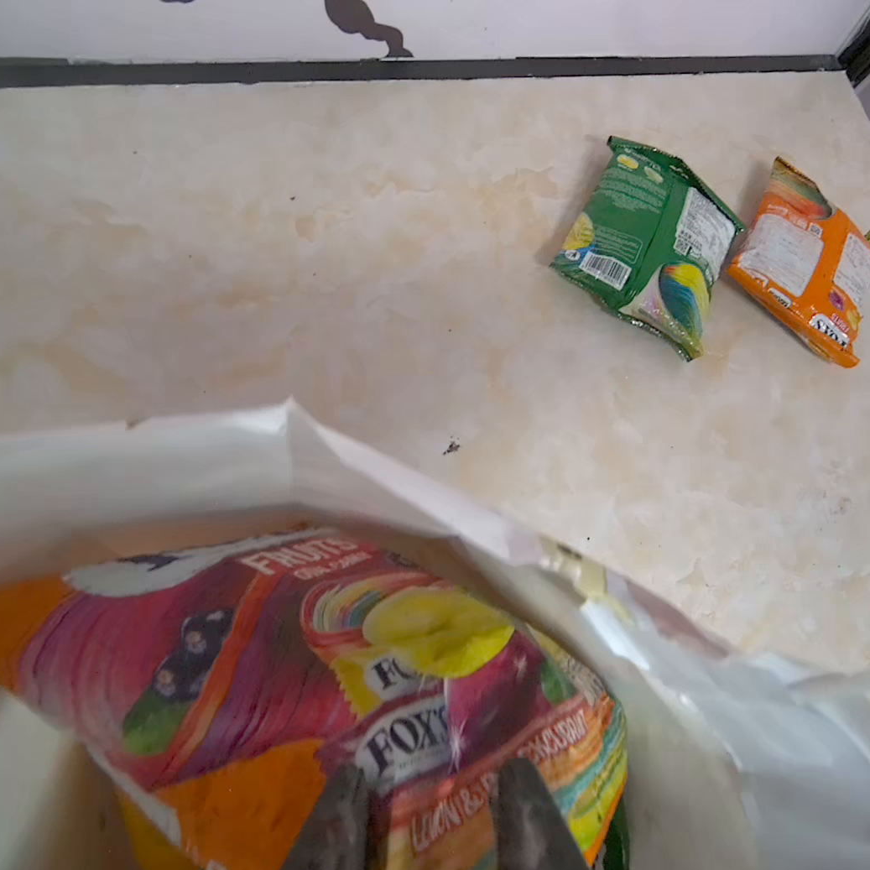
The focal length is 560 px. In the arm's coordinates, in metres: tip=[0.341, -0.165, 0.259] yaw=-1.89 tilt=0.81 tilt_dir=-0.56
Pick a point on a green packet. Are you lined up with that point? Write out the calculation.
Green packet: at (646, 245)
Spot straight below the gripper: (427, 802)
Offset right in the picture ≈ 0.225 m
Offset up in the picture ≈ 0.316 m
Picture right, in the arm's axes = (cos(yaw), sin(yaw)) = (cos(-1.89), sin(-1.89)) = (-0.314, -0.949)
Picture up, in the arm's axes = (-sin(yaw), cos(yaw)) = (0.949, -0.314)
Move = offset right × picture right + offset up × picture up = 0.225 × (-0.314, -0.949) + 0.316 × (0.949, -0.314) = (0.229, -0.313) m
New position = tip + move = (0.341, -0.165) + (0.229, -0.313) = (0.570, -0.478) m
Length of the move = √(0.229² + (-0.313)²) = 0.388 m
Lined up (within 0.02 m)? 0.388 ≥ 0.02, so no
